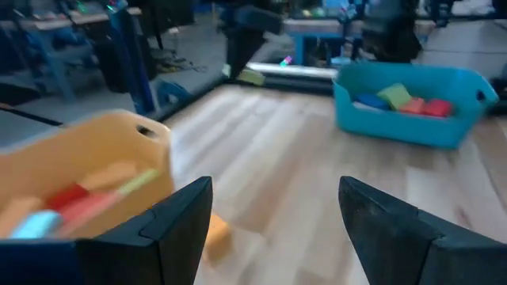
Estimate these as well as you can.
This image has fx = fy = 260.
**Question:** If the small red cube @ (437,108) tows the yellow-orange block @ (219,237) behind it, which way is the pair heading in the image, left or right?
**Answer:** Right

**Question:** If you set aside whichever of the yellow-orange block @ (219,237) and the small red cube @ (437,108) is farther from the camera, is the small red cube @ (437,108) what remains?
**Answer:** No

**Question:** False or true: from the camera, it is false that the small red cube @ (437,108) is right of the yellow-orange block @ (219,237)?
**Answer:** False

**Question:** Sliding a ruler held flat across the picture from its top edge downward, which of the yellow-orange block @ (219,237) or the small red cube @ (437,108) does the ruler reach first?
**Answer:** The small red cube

